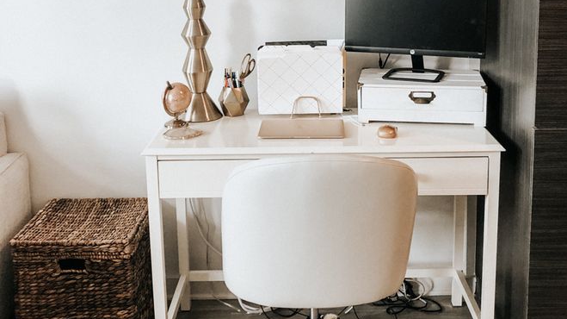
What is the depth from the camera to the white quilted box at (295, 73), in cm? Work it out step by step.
Opposite edges: (256, 78), (344, 78)
Physical size across the view: about 29.7 cm
Size in the image = 344 - 256 = 88 px
Focal length: about 750 px
Distance = focal length * physical size / size in the image = 750 * 29.7 / 88 = 253.1 cm
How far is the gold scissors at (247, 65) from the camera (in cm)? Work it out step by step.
Opposite edges: (250, 53), (243, 82)
Physical size across the view: about 10.5 cm
Size in the image = sqrt((250 - 243)^2 + (82 - 53)^2) = 30 px
Distance = focal length * physical size / size in the image = 750 * 10.5 / 30 = 262.5 cm
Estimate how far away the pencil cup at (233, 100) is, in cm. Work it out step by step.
Opposite edges: (233, 87), (233, 117)
Physical size across the view: about 10.4 cm
Size in the image = 117 - 87 = 30 px
Distance = focal length * physical size / size in the image = 750 * 10.4 / 30 = 260.0 cm
